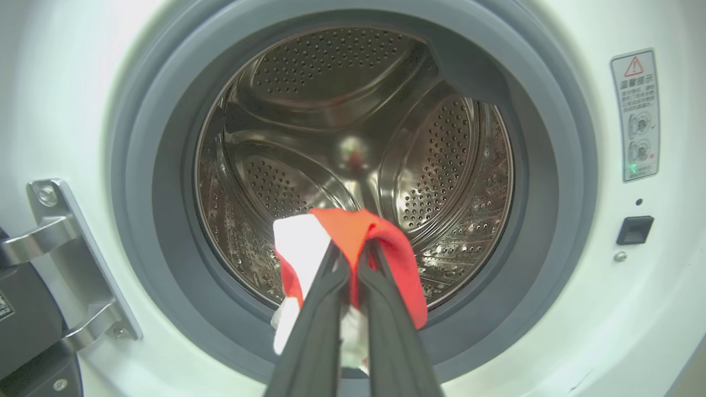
Compared with the grey-blue seal at (165, 220), is the spot at pixel (528, 27) closer to the camera? Answer: yes
Find the depth of the metal hinge bracket at (60, 258). [meters] Answer: 0.174
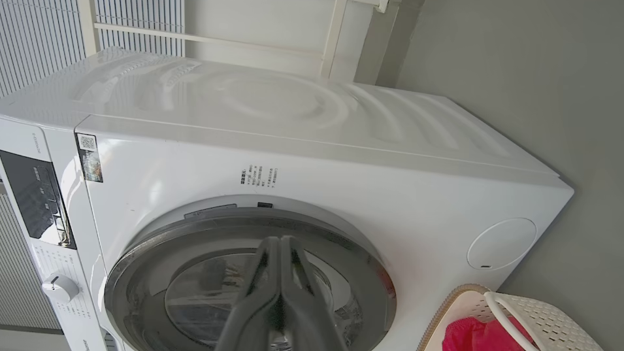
Compared with the door at (146, 272), is the spot at pixel (459, 38) closer to the camera? Answer: no
Find the depth of the spot at pixel (9, 27). [meters] Answer: 1.013
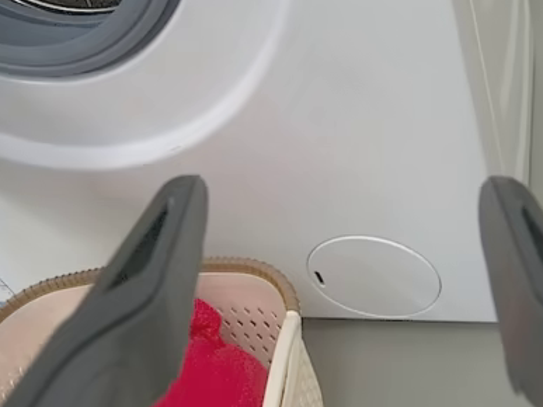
Find the depth of the spot at pixel (119, 31). [meters] Answer: 0.479
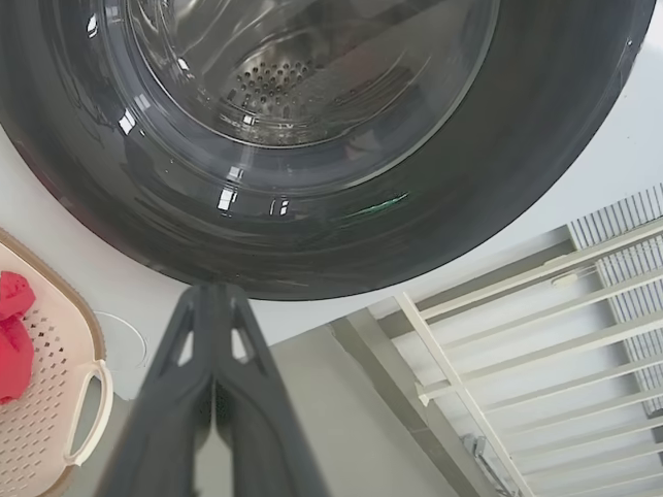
Find the depth of the spot at pixel (383, 289). [meters] Answer: 0.523
